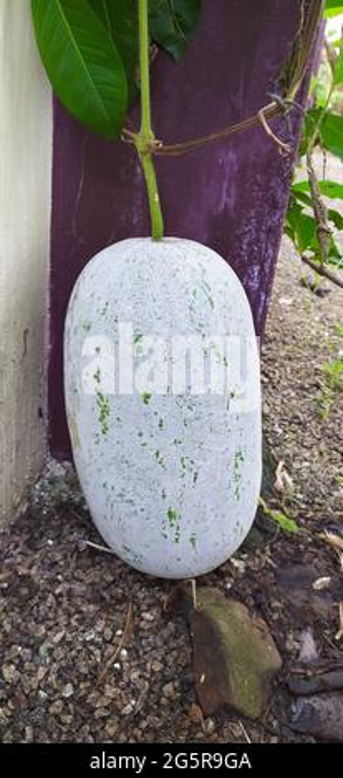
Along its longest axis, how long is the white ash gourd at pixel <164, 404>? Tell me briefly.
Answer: The physical length of the white ash gourd at pixel <164, 404> comes to roughly 1.2 feet.
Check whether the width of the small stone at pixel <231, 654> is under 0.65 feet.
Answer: yes
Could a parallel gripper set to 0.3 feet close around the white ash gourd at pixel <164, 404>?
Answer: no
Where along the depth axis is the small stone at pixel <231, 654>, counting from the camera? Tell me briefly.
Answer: Looking through the camera, the small stone at pixel <231, 654> is about 4.1 feet away.
